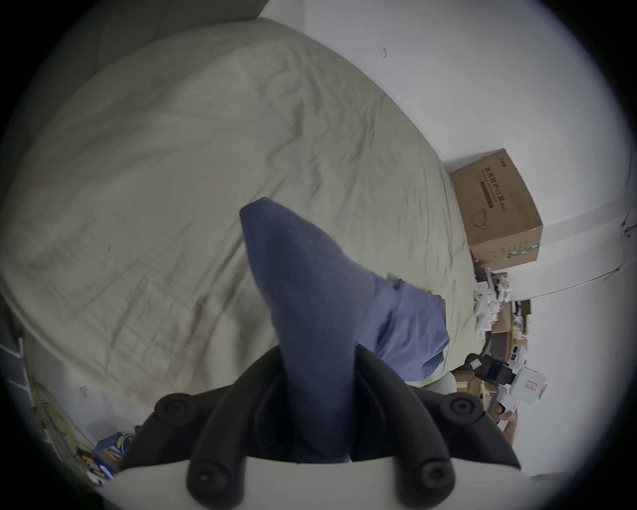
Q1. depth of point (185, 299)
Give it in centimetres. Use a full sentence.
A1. The estimated depth of point (185, 299) from the camera is 12.6 centimetres.

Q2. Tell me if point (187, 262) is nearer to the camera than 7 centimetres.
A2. no

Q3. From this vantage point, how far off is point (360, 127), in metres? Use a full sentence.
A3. The z-distance from the camera to point (360, 127) is 0.361 metres.

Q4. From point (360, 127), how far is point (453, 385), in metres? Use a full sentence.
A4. In the real scene, point (360, 127) and point (453, 385) are separated by 0.710 metres, point to point.

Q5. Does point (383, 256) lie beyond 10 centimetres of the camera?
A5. yes

